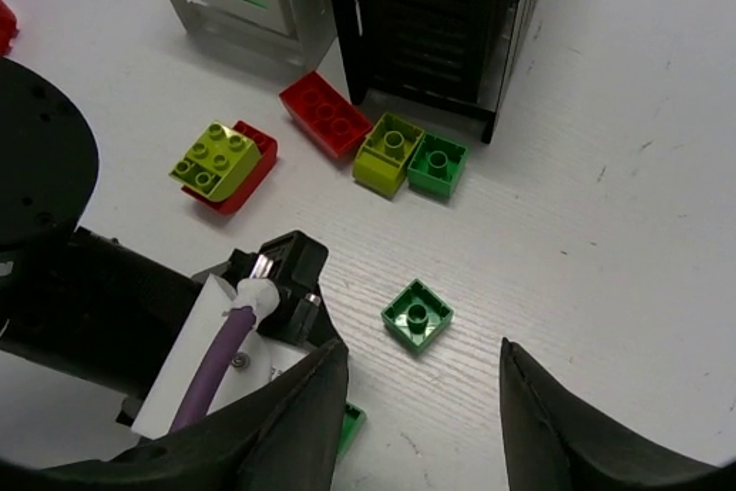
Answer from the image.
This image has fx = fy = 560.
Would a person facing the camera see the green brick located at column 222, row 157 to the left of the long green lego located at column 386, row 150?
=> No.
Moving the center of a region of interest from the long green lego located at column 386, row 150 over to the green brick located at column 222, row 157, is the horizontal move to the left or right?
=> Left.
